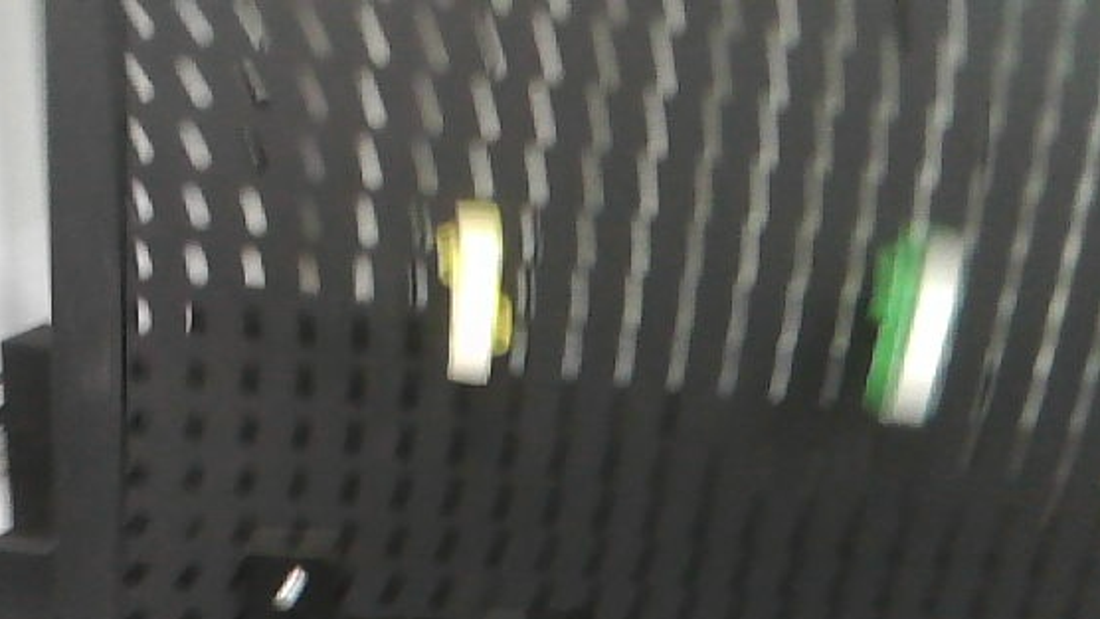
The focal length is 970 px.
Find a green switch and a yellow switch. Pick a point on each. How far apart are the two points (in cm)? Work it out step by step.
Green switch: pixel (905, 329), depth ≈ 28.7 cm
Yellow switch: pixel (477, 293), depth ≈ 27.8 cm
Gap in the image plane ≈ 12.6 cm
Depth gap = 28.7 - 27.8 = 0.9 cm
Distance = √(gap in the image plane² + depth gap²) = √(12.6² + 0.9²) = 12.6 cm
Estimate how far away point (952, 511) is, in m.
0.317
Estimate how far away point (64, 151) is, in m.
0.275
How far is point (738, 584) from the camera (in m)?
0.320
